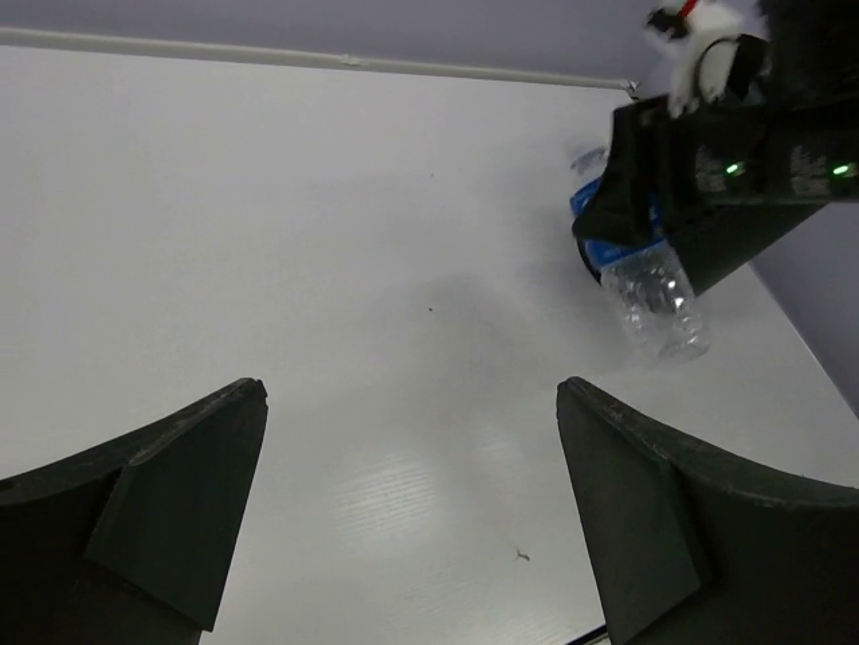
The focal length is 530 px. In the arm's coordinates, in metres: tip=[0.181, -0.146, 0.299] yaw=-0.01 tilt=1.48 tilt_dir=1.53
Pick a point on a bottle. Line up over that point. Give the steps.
Bottle: pixel (646, 281)
Going straight down, the gripper lands at: (306, 562)
Offset right in the picture ≈ 0.241 m
Offset up in the picture ≈ 0.206 m
Picture right, in the arm's axes = (cos(yaw), sin(yaw)) = (cos(-0.01), sin(-0.01)) = (1.000, -0.010)
Picture up, in the arm's axes = (-sin(yaw), cos(yaw)) = (0.010, 1.000)
Move = offset right × picture right + offset up × picture up = 0.241 × (1.000, -0.010) + 0.206 × (0.010, 1.000) = (0.243, 0.204) m
New position = tip + move = (0.181, -0.146) + (0.243, 0.204) = (0.424, 0.058) m
Length of the move = √(0.243² + 0.204²) = 0.317 m
Lined up already (within 0.02 m)? 0.317 ≥ 0.02, so no
